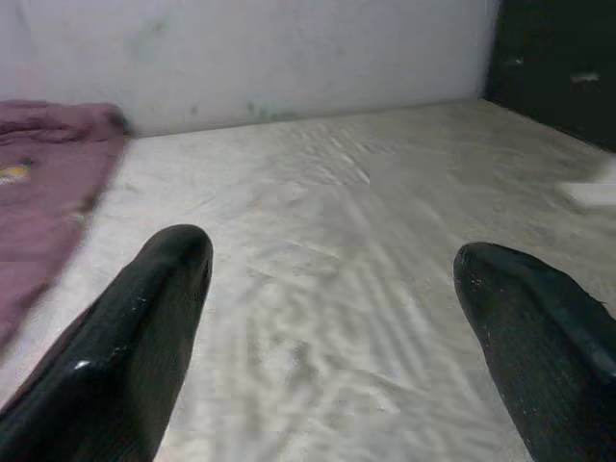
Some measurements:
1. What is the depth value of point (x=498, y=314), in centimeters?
8.3 cm.
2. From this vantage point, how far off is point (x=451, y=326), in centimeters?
54.4 cm.
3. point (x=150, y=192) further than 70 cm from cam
Yep.
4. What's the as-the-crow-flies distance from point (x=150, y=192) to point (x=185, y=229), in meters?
0.902 m.
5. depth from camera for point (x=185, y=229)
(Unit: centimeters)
9.9 cm.
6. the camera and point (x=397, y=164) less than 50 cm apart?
Nope.
